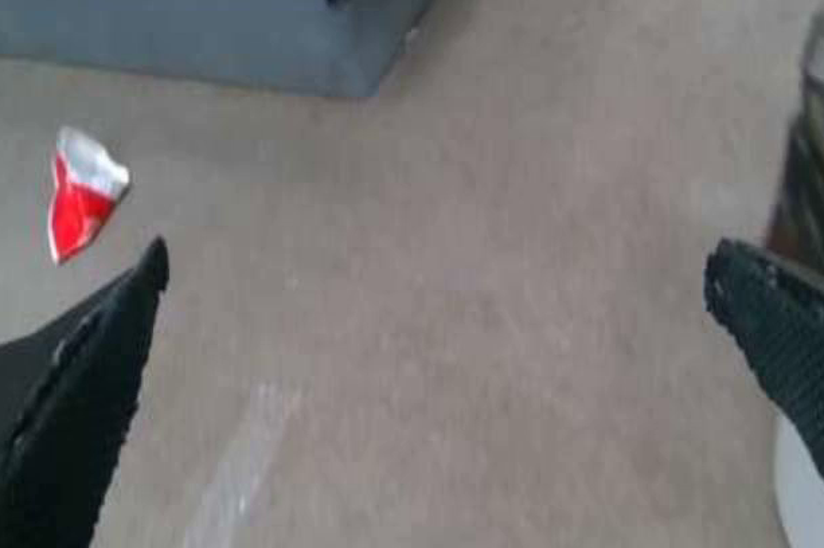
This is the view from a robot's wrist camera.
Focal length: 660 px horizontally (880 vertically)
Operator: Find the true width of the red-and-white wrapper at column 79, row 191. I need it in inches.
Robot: 3.5 inches
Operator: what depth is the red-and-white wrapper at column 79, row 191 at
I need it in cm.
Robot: 83.1 centimetres
